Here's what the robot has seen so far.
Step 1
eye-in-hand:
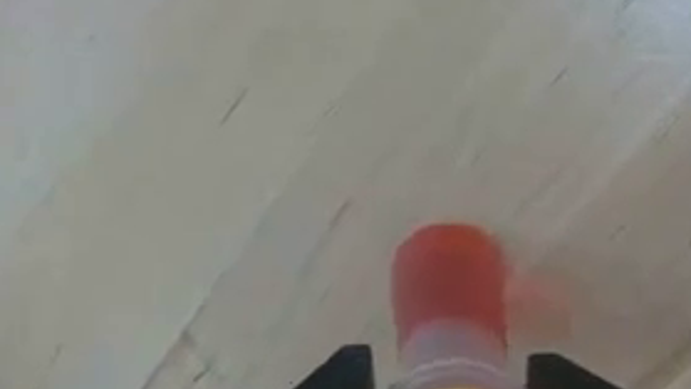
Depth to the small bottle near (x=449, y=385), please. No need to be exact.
9 cm
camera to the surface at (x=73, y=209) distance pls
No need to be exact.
15 cm
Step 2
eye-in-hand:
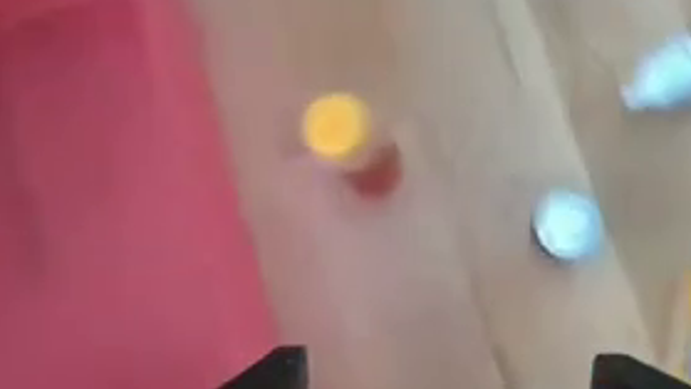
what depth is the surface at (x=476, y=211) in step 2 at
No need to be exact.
25 cm
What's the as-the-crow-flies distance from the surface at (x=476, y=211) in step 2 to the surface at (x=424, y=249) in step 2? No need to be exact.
2 cm
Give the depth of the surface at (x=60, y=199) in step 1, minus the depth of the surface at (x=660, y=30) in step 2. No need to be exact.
-10 cm
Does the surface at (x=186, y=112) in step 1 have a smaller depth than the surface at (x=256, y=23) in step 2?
yes
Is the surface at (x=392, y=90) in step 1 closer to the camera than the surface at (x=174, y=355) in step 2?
yes
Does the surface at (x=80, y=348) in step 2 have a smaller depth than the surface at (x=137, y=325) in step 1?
no
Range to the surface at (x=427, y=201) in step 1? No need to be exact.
14 cm
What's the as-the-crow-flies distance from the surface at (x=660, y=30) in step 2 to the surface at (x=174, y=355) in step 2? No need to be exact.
19 cm
